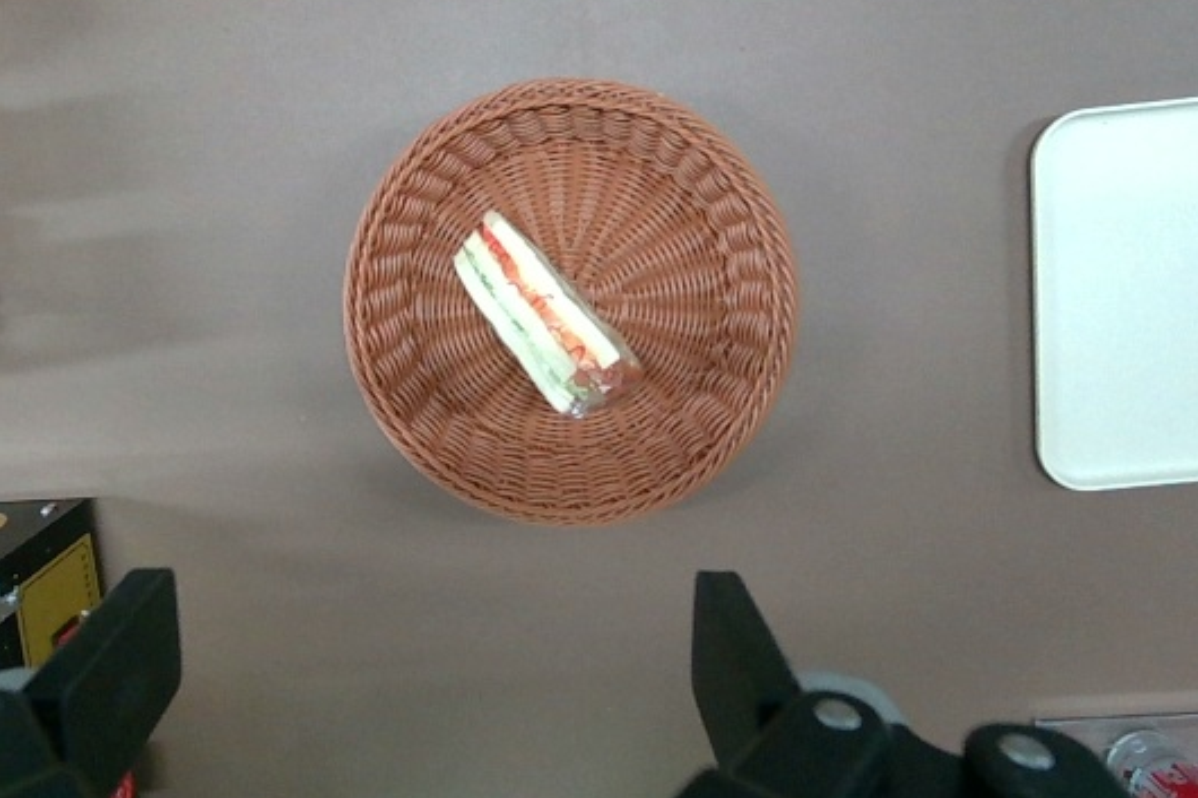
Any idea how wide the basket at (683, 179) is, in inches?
11.6 in.
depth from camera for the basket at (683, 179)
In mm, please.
587 mm.
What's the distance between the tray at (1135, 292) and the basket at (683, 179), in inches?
12.8 in.
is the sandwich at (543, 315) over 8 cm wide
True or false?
False.
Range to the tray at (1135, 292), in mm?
603 mm.
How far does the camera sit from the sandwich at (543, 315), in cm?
52.7 cm.
